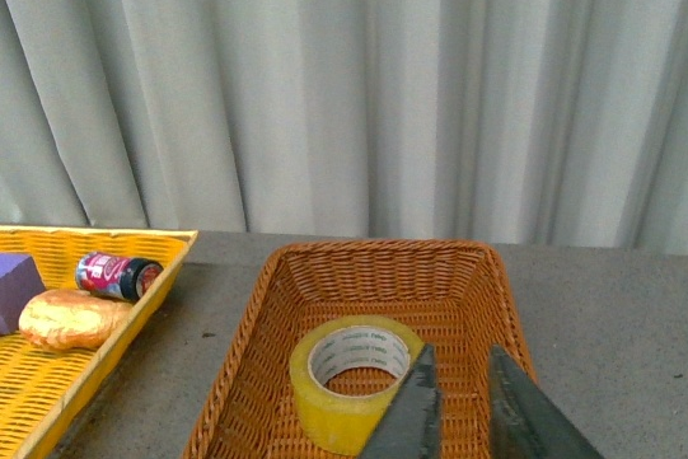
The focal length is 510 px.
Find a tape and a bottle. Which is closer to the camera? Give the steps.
Tape: pixel (337, 421), depth ≈ 35.8 cm
Bottle: pixel (103, 274), depth ≈ 52.4 cm
Comparison: 35.8 < 52.4
Closer: tape
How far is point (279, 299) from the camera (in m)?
0.500
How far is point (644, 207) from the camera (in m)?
0.689
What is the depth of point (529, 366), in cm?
39.5
